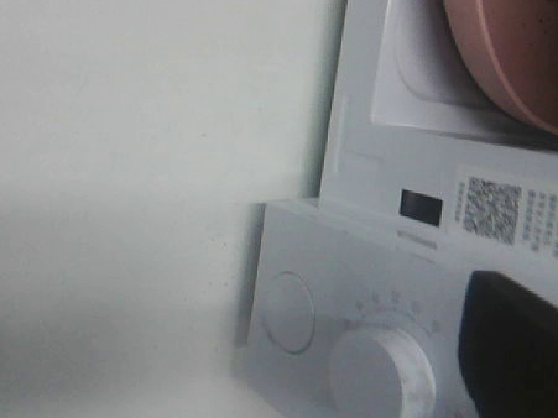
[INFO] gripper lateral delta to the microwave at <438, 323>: 7.6 cm to the right.
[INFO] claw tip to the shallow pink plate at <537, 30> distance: 28.3 cm.
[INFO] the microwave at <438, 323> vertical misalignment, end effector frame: 6.4 cm down.
